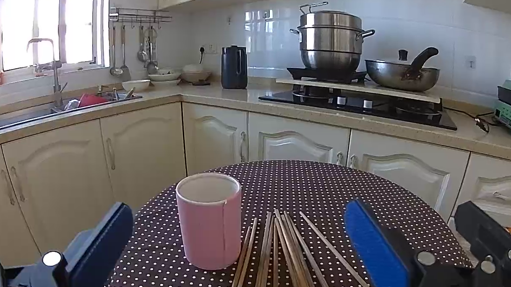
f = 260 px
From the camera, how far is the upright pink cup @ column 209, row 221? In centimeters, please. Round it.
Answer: roughly 29 cm
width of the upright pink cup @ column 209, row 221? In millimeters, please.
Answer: roughly 78 mm
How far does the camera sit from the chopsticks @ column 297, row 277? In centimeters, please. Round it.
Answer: roughly 28 cm
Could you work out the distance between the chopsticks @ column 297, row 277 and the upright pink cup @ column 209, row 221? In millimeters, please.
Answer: roughly 134 mm
